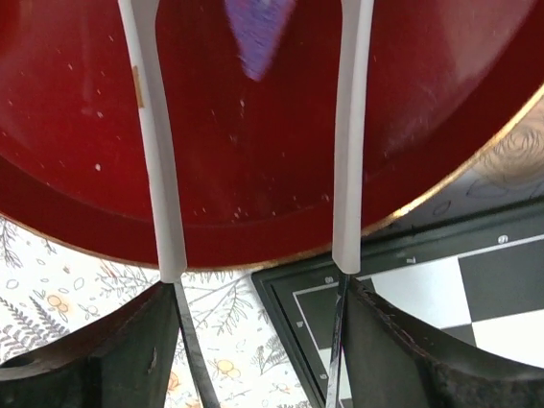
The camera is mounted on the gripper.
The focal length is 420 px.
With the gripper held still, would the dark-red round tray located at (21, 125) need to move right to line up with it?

Yes

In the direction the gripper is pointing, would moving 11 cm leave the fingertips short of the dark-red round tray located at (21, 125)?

No

